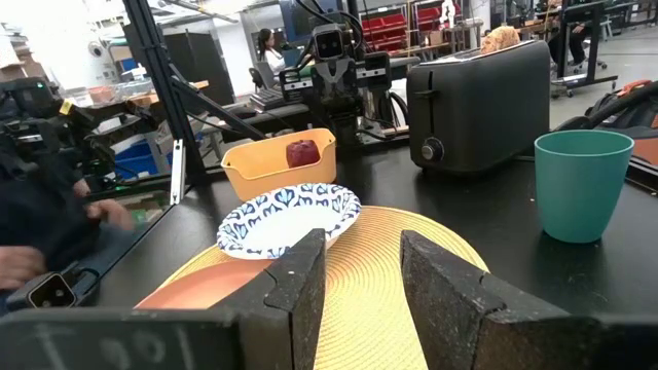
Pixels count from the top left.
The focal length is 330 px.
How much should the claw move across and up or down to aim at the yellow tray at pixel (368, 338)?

right 18 millimeters / down 162 millimeters

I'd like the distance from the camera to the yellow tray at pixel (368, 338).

279 millimeters

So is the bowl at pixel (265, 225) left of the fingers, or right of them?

left

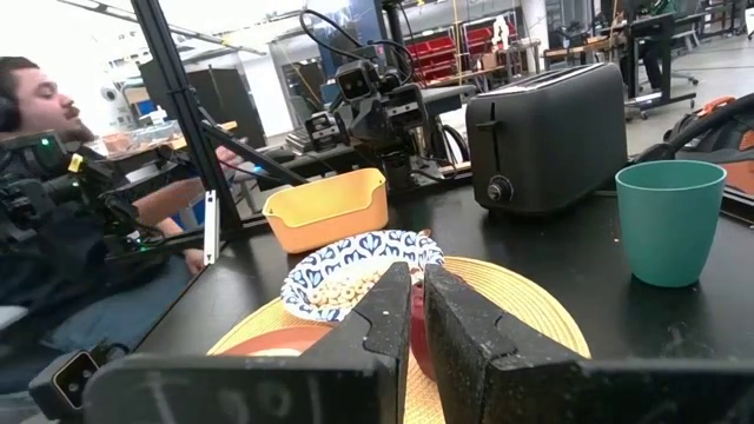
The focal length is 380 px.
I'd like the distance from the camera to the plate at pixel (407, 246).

479 millimeters

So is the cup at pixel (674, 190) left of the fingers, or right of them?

right

